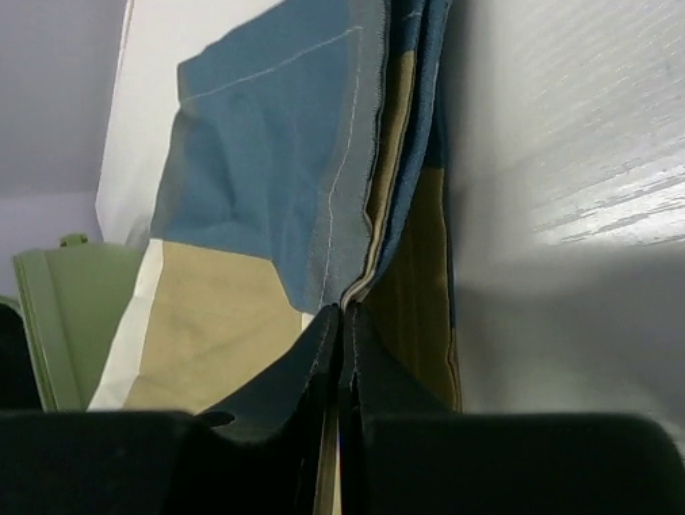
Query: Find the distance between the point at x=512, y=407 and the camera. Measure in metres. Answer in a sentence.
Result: The point at x=512, y=407 is at a depth of 0.14 meters.
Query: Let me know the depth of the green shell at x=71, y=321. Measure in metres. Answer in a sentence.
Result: Looking through the camera, the green shell at x=71, y=321 is about 0.42 meters away.
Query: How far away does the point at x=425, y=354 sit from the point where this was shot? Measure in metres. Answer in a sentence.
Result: In camera coordinates, the point at x=425, y=354 has a depth of 0.15 meters.
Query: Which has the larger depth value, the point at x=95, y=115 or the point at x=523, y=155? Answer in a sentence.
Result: Comparing the point at x=523, y=155 and the point at x=95, y=115, the more distant object is the point at x=95, y=115.
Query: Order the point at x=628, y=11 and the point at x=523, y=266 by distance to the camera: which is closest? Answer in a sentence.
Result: Weighing the point at x=628, y=11 against the point at x=523, y=266 for camera distance, the nearer is the point at x=628, y=11.
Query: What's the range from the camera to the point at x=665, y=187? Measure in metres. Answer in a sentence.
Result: Relative to the camera, the point at x=665, y=187 sits at a depth of 0.10 meters.
